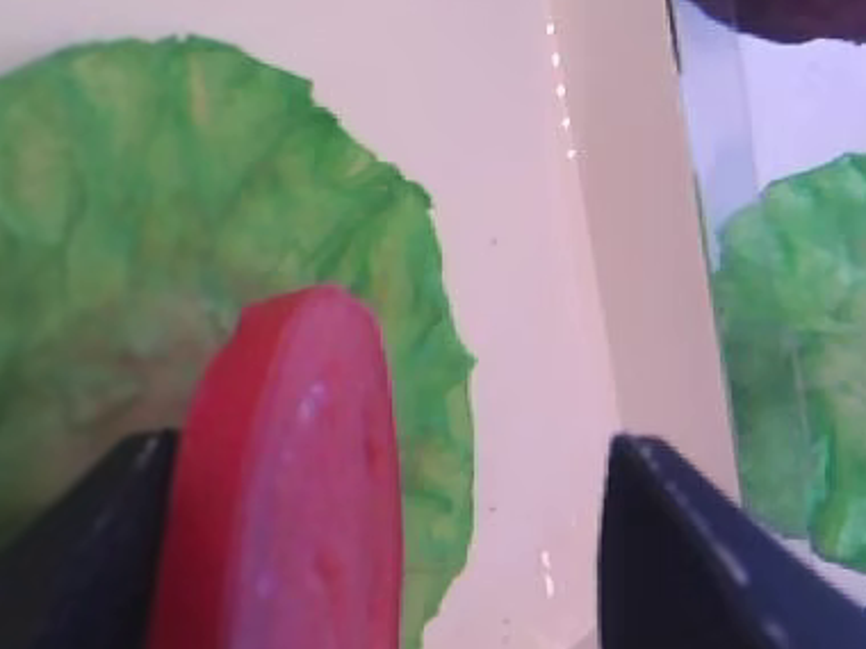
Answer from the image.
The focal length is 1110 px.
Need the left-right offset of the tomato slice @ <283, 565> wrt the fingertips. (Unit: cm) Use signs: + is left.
+1.1

